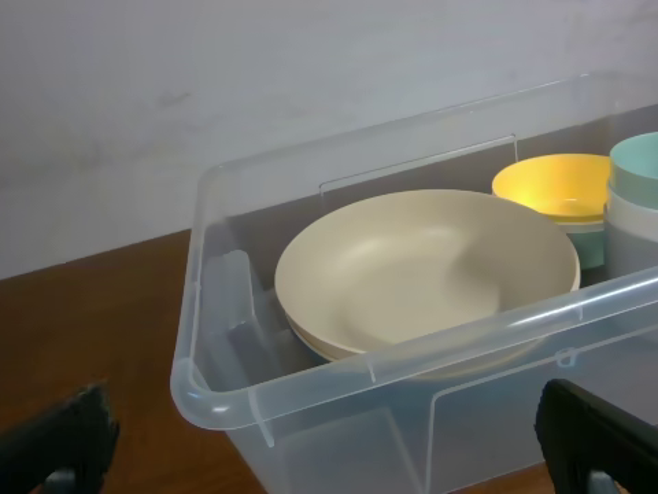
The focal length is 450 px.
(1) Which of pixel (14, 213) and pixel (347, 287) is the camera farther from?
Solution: pixel (14, 213)
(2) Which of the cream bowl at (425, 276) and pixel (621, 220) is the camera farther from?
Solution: the cream bowl at (425, 276)
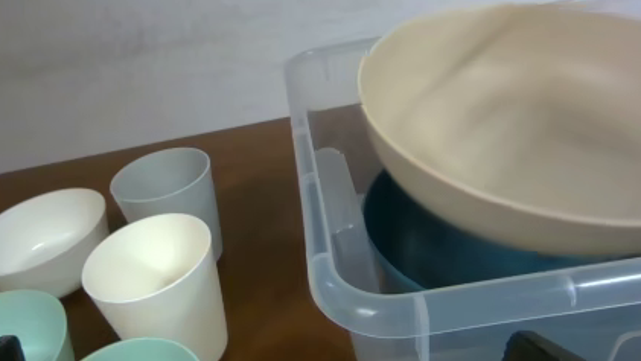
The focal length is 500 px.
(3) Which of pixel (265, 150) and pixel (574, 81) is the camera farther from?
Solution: pixel (265, 150)
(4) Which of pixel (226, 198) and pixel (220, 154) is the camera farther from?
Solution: pixel (220, 154)
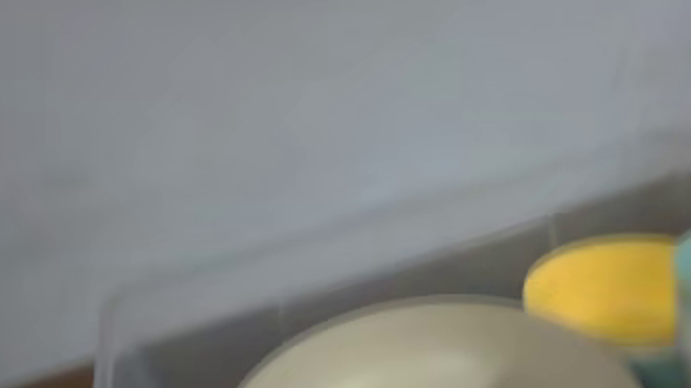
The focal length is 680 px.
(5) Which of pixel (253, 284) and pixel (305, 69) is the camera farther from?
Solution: pixel (305, 69)
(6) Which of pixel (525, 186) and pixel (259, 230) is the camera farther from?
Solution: pixel (259, 230)
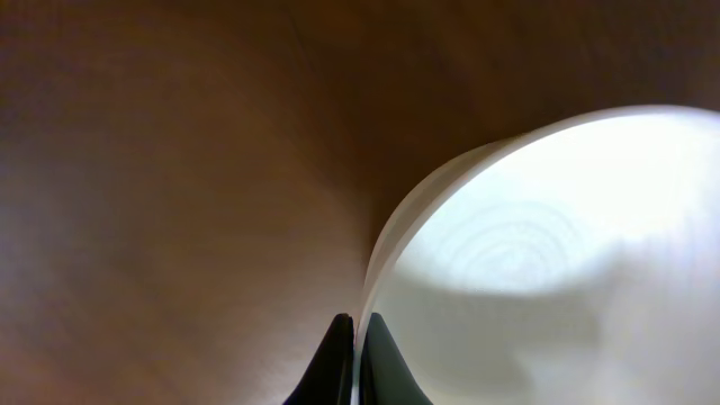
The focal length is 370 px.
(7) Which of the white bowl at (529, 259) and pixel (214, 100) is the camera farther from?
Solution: the white bowl at (529, 259)
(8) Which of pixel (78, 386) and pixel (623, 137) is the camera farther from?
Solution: pixel (78, 386)
